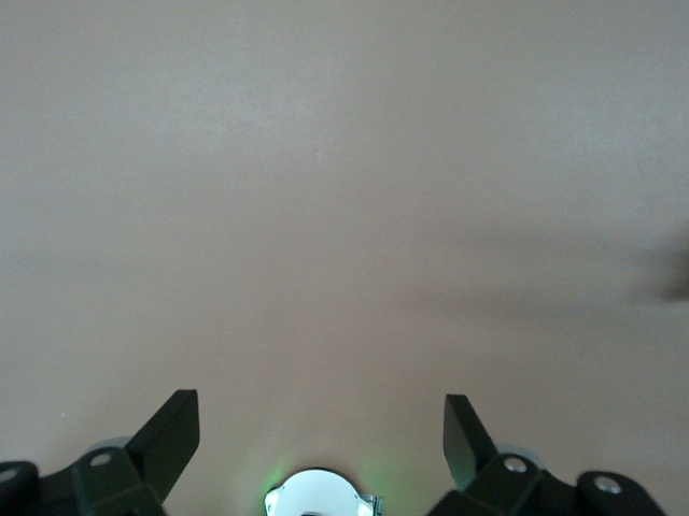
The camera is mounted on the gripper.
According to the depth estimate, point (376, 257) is 58.6 cm from the camera.
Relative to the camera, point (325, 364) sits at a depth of 63.3 cm.
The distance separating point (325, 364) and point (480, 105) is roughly 42.1 cm.
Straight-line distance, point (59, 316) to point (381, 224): 53.0 cm.
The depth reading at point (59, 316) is 65.8 cm.
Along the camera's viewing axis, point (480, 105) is 52.6 cm out.
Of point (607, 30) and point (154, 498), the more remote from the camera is point (607, 30).
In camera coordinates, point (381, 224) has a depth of 57.4 cm.
